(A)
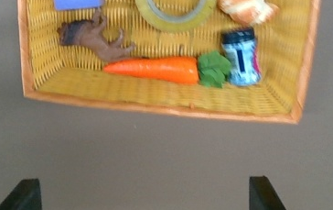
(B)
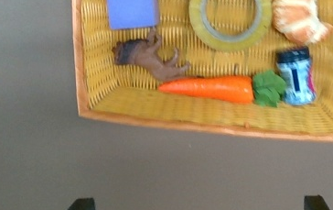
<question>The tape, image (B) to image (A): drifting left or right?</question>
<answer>Left.</answer>
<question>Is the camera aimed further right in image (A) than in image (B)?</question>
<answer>Yes.</answer>
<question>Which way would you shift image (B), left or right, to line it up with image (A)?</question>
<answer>Left.</answer>
